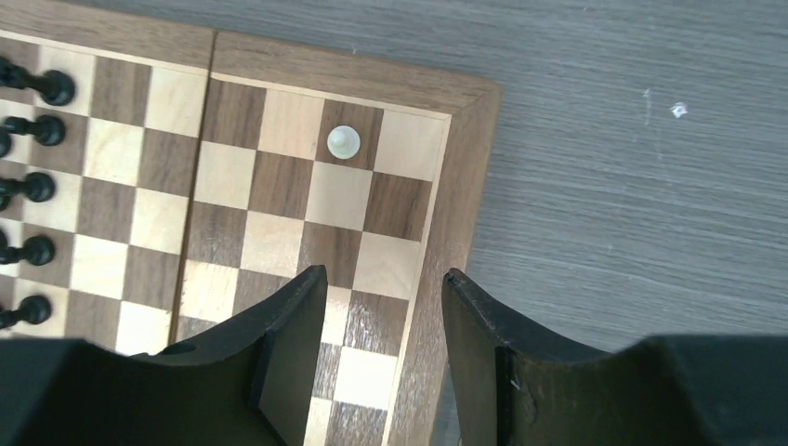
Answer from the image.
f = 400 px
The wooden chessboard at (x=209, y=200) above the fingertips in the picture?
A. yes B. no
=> A. yes
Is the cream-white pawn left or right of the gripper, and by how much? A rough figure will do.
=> left 0.02 metres
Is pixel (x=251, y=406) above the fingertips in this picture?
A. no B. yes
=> A. no
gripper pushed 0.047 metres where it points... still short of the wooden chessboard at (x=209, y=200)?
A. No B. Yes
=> B. Yes
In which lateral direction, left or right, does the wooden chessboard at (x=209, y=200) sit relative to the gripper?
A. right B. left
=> B. left
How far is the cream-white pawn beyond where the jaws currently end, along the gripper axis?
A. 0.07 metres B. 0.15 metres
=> A. 0.07 metres
